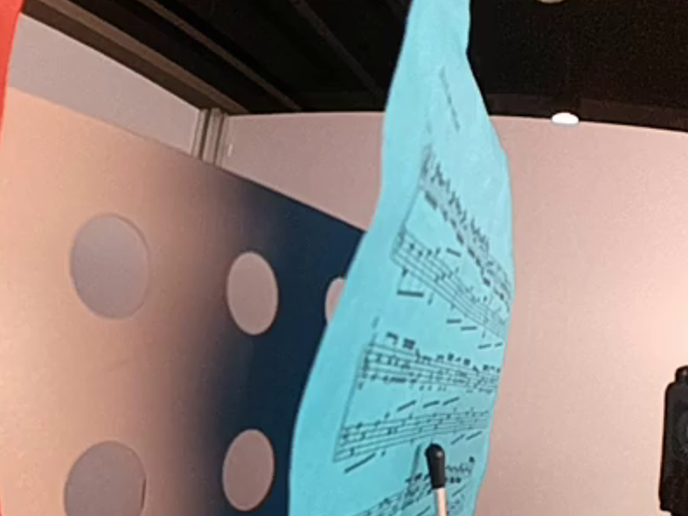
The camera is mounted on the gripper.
Q: Now determine: pixel (80, 273) or pixel (645, 105), which is farther from the camera?
A: pixel (645, 105)
Q: Now determine: pixel (497, 66) or pixel (508, 141), which is farther from the camera?
A: pixel (497, 66)
Q: Now determine: pixel (522, 348) or pixel (79, 447), which is farther from the camera?
A: pixel (522, 348)
Q: is the camera less than 30 inches away from pixel (595, 178)
(Y/N)
A: Y
Q: Straight-line distance, pixel (595, 178) to pixel (497, 66)? Roughly is fine. Say it as you would aloud.
A: one hundred seven inches
